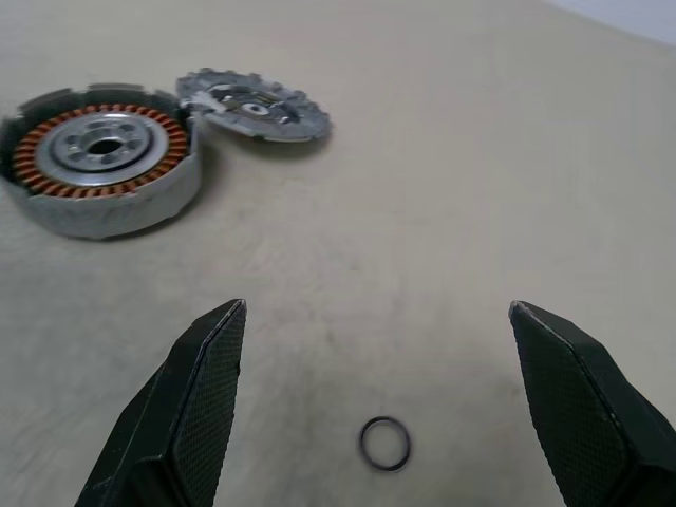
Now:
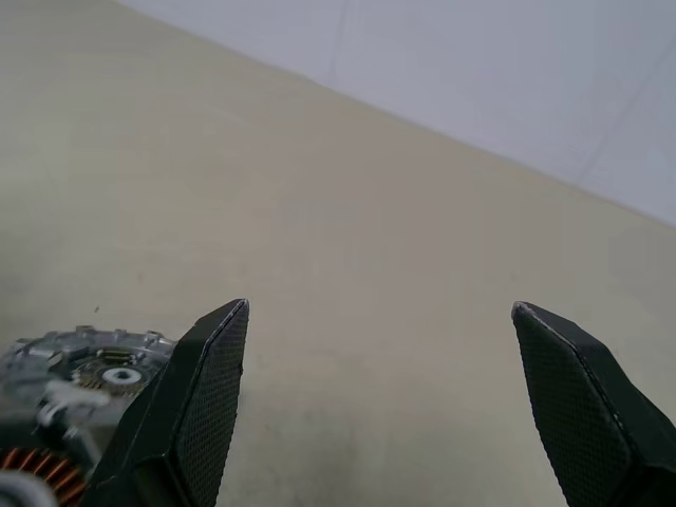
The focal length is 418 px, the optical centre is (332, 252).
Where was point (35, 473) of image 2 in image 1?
moved
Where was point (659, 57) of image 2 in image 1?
out of view
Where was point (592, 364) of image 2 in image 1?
on the gripper
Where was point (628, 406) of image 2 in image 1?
on the gripper
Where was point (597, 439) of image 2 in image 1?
on the gripper
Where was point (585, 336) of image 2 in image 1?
on the gripper
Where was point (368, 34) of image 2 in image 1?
out of view
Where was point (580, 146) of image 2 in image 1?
out of view
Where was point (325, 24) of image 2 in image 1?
out of view
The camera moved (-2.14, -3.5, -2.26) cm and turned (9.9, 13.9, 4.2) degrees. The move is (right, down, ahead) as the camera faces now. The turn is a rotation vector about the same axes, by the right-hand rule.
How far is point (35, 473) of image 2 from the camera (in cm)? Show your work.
In image 1: it moved, so can't triangulate
Depth: about 11.9 cm
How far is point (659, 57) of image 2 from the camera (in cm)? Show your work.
In image 1: out of view, so can't triangulate
Depth: about 44.4 cm
